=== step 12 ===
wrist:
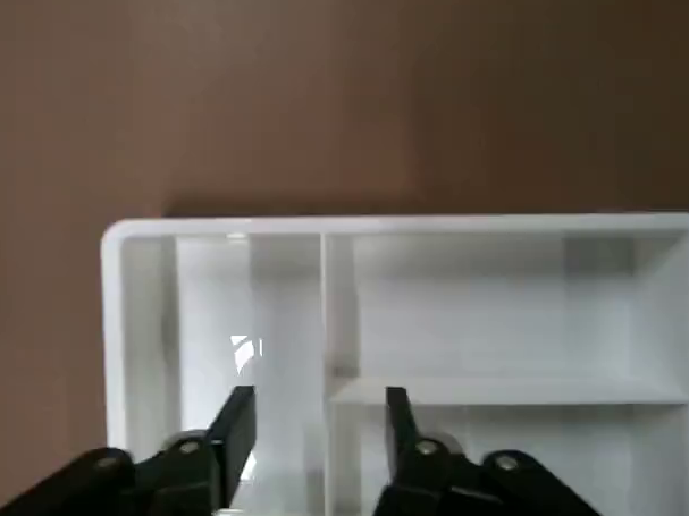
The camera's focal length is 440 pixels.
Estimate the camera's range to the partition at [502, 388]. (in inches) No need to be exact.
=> around 8 in
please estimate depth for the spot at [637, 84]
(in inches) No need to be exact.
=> around 8 in
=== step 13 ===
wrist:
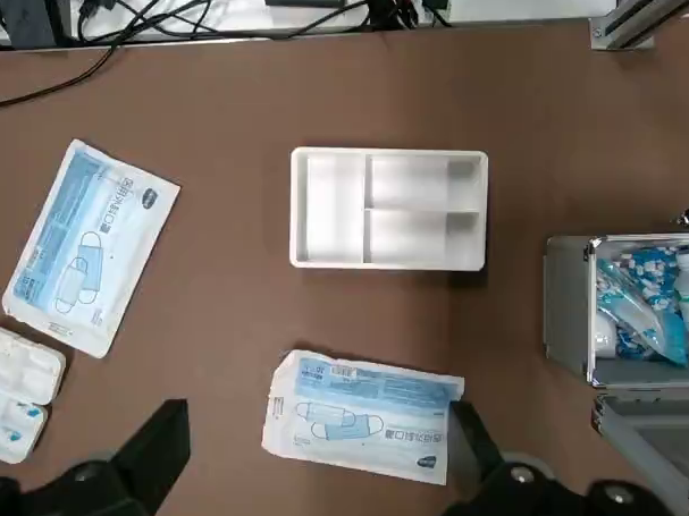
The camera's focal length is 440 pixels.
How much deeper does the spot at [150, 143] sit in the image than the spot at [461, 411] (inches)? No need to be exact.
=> around 17 in
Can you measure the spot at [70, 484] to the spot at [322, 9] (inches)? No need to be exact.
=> around 23 in
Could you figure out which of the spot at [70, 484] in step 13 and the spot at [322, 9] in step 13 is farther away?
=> the spot at [322, 9] in step 13
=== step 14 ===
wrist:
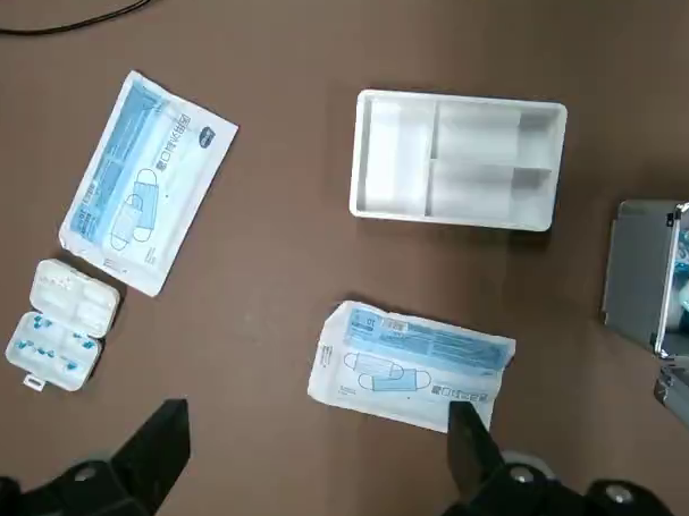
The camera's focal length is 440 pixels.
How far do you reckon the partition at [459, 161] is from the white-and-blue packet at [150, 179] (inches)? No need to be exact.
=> around 15 in
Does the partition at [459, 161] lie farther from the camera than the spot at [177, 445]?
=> yes
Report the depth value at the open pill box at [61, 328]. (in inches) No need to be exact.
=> around 23 in
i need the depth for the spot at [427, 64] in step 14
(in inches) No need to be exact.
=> around 21 in
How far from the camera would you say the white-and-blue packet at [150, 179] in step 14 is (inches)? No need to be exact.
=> around 22 in
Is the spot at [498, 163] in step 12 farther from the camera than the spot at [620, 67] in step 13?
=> no
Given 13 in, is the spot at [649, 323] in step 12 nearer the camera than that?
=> yes
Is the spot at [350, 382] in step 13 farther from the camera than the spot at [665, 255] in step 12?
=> yes
